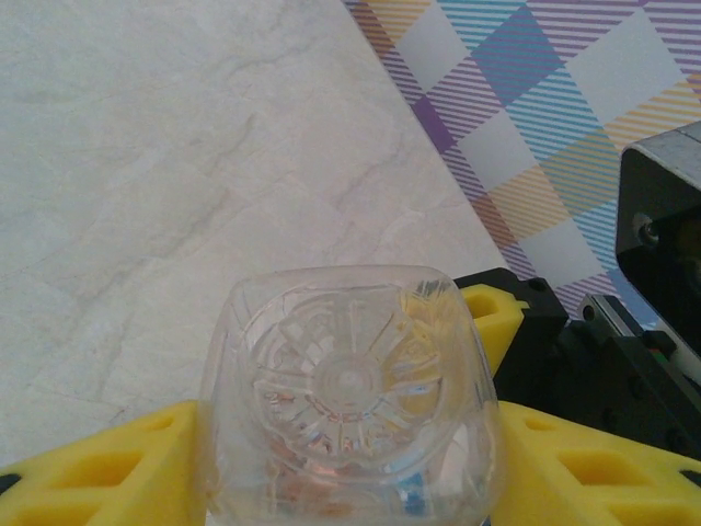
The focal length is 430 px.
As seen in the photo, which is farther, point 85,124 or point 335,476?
point 85,124

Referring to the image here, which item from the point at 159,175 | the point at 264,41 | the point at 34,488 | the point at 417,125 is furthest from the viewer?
the point at 417,125

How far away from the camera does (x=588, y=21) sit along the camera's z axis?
18.89 inches

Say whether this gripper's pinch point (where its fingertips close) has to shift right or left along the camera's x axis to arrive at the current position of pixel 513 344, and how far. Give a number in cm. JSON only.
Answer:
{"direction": "right", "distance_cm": 5.5}

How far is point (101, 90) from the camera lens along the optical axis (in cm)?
36.0

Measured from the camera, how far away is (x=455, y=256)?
0.540m

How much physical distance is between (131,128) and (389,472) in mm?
376

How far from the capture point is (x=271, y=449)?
79 mm

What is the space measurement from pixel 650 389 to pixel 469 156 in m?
0.574

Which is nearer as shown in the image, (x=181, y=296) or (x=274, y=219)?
(x=181, y=296)

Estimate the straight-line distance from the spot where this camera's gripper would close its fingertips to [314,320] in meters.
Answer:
0.024

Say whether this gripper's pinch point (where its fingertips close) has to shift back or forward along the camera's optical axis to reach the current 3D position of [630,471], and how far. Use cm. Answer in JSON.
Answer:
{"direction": "back", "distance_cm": 2.7}

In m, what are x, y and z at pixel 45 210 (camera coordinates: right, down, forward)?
(-0.216, -0.039, 0.308)

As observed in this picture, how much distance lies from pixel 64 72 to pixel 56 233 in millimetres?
142

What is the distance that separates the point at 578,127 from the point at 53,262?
57.5 centimetres

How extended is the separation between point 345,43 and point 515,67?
0.222 meters

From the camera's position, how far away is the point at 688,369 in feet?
0.416

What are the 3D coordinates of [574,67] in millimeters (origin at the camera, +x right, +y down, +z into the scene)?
(275, -235, 508)

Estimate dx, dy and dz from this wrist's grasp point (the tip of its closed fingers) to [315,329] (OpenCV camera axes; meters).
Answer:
(-0.007, -0.021, 0.002)

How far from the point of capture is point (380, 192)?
1.654ft

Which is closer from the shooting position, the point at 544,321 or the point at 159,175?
the point at 544,321

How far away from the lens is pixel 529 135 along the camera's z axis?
1.887ft

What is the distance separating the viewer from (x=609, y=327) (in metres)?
0.142

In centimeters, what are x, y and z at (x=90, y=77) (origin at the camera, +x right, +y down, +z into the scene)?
(-21.4, -15.8, 35.8)

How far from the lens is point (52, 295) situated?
29.3 centimetres

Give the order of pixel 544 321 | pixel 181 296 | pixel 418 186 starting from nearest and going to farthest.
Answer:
1. pixel 544 321
2. pixel 181 296
3. pixel 418 186

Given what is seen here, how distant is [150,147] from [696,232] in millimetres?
380
